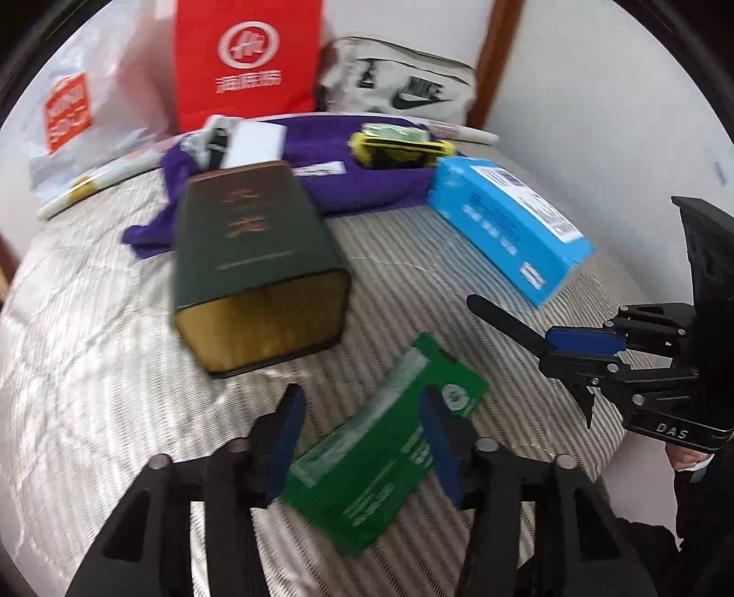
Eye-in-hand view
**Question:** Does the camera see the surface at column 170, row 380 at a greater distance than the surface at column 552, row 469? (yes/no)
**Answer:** Yes

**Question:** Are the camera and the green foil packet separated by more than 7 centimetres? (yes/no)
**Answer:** Yes

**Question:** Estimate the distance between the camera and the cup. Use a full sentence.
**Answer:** I can't spot any cup.

